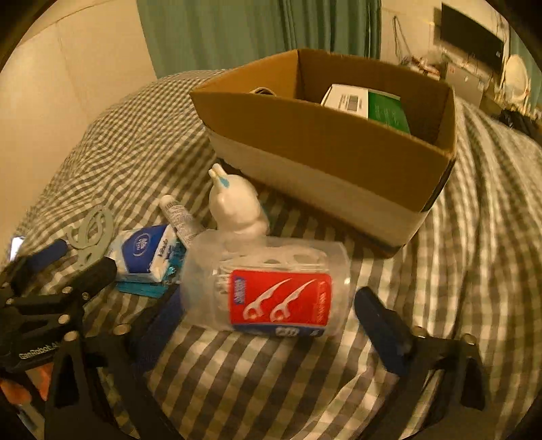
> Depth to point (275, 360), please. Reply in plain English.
The distance from the camera to point (275, 360) is 11.0 centimetres.
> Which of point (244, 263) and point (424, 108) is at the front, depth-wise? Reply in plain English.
Weighing point (244, 263) against point (424, 108) for camera distance, the nearer is point (244, 263).
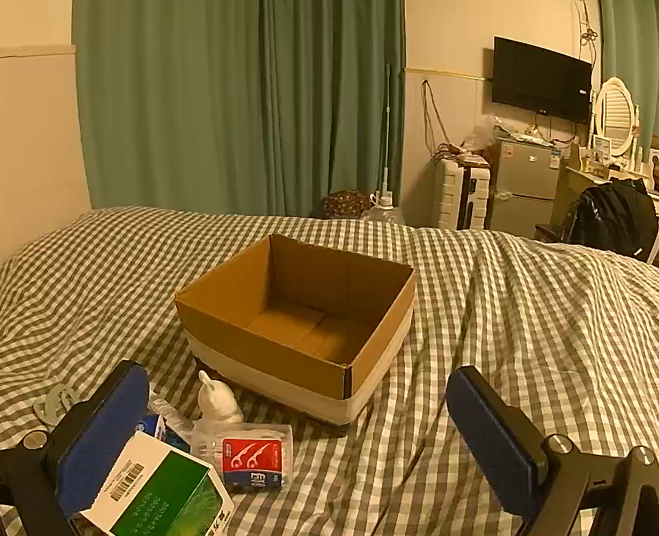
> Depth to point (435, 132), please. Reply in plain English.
The distance from the camera to point (435, 132) is 204.7 centimetres.
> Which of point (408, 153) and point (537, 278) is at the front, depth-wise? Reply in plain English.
Weighing point (408, 153) against point (537, 278) for camera distance, the nearer is point (537, 278).
